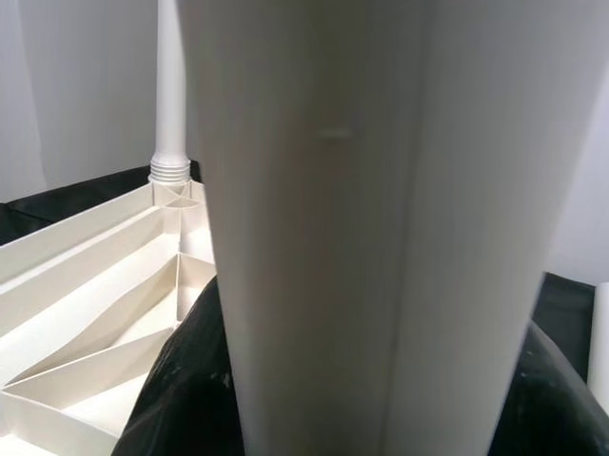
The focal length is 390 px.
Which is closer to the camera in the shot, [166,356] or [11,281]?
[166,356]

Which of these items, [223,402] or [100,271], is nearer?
[223,402]

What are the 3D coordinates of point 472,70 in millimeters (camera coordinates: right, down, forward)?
(19, -17, 44)

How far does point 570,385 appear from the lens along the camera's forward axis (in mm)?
61

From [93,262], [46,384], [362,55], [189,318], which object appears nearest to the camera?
[362,55]

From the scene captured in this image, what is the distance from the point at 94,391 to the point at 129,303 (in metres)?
0.073

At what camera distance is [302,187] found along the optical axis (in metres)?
0.050

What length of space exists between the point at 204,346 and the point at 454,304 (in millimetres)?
40

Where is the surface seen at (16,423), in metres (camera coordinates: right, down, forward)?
(-0.146, 0.102, 0.195)

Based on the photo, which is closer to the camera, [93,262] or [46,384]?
[46,384]

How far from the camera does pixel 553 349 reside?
0.066m

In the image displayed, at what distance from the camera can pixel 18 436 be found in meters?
0.193

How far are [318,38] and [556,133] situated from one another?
0.032 meters

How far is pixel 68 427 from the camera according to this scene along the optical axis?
194 millimetres

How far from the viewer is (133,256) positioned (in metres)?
0.364

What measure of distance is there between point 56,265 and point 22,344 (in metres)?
0.072

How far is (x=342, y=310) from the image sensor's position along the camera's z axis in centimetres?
5.6

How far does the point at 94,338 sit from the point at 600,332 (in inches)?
17.42

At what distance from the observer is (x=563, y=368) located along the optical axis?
0.063m

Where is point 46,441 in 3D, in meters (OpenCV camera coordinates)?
(-0.129, 0.110, 0.192)

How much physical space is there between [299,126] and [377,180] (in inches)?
0.46

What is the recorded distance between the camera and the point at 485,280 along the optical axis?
5.4 centimetres

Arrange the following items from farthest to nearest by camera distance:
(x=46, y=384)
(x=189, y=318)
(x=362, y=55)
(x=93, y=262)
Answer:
1. (x=93, y=262)
2. (x=46, y=384)
3. (x=189, y=318)
4. (x=362, y=55)
